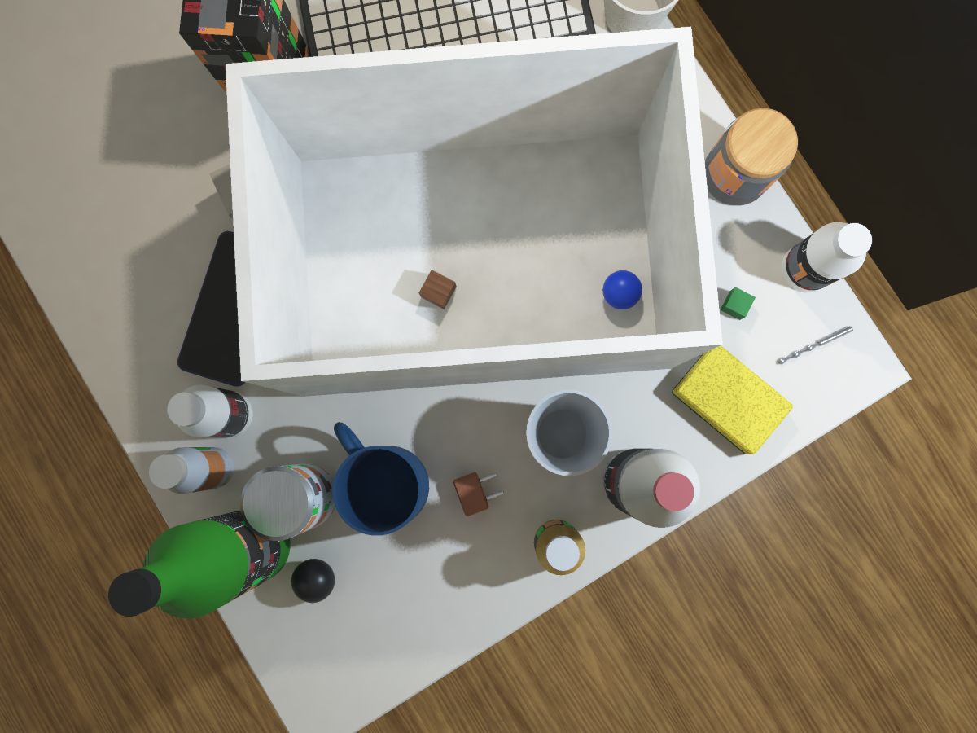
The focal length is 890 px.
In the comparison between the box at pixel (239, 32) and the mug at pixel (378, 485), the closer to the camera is the box.
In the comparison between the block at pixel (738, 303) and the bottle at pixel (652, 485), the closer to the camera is the bottle.
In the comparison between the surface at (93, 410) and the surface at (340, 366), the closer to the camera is the surface at (340, 366).
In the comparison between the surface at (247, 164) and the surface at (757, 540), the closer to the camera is the surface at (247, 164).
